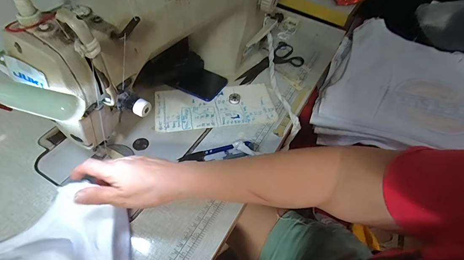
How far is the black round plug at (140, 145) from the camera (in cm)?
43.0
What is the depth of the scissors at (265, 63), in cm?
58.6
